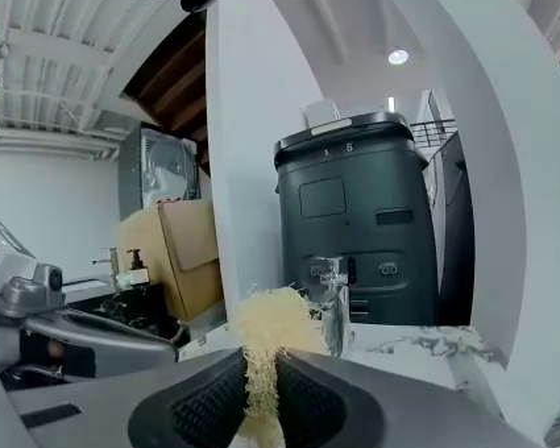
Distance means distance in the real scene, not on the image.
Prompt: how far away is pixel (178, 186) from pixel (129, 195)
Response: Around 0.44 m.

Prompt: If I'm looking through this camera, how far away is pixel (160, 349)?
Response: Around 0.10 m.

Prompt: What's the camera depth reading for pixel (152, 92)?
Response: Around 1.87 m.

Prompt: Pixel (319, 222) farther than pixel (211, 424) by?
Response: Around 0.65 m.

